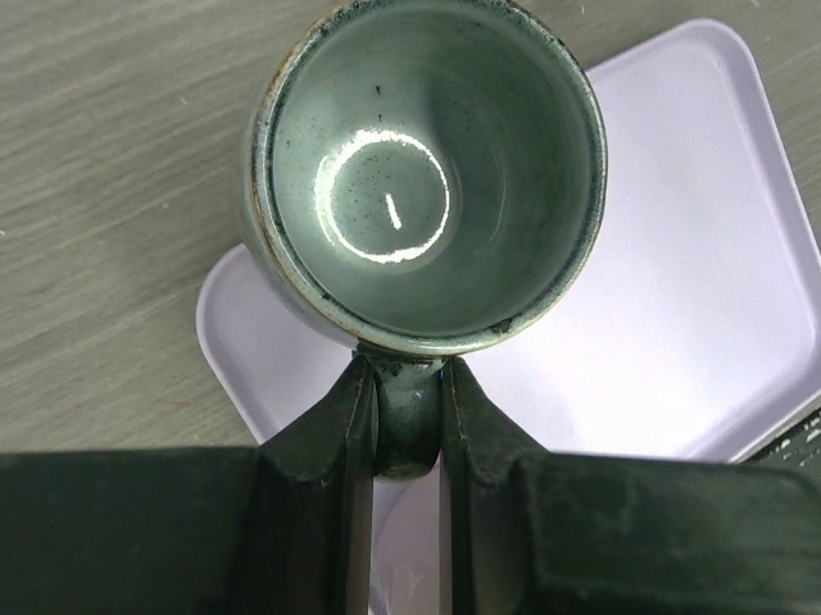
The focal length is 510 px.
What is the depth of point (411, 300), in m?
0.151
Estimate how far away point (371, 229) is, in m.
0.156
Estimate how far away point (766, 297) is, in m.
0.288
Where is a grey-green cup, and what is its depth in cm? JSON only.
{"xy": [423, 169], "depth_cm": 15.8}
